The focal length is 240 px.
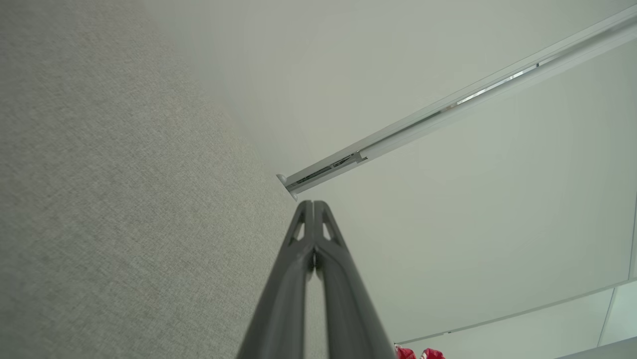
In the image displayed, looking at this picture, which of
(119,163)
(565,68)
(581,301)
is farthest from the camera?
(581,301)

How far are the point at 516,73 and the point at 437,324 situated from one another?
1.12 m

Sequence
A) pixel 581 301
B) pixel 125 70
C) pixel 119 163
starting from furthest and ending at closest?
pixel 581 301 → pixel 125 70 → pixel 119 163

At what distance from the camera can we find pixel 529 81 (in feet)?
2.07

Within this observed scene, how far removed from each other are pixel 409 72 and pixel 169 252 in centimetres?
68.5

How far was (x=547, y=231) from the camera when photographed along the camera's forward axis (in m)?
0.87

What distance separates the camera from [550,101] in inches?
25.70

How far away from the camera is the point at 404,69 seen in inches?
25.14

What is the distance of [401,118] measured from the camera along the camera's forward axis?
2.322 feet

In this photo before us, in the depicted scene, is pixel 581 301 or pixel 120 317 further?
pixel 581 301

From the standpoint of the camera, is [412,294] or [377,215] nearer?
[377,215]

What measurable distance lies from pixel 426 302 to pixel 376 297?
9.26 inches

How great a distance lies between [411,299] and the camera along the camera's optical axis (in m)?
1.09

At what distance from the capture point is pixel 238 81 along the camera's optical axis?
2.161ft

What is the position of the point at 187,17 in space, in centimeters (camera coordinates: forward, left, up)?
(57.8, 32.2, 42.5)

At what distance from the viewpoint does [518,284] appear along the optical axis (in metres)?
1.02

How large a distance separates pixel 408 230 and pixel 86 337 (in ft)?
2.97

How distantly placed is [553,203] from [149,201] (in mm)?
1134

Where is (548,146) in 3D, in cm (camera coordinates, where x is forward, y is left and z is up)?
(71.6, -70.1, 13.3)

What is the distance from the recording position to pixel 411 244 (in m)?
0.93

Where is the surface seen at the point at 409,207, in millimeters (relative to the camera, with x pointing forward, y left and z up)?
(847, -318, -61)

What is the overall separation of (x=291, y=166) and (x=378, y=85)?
0.35 m

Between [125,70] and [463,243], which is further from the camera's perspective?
[463,243]
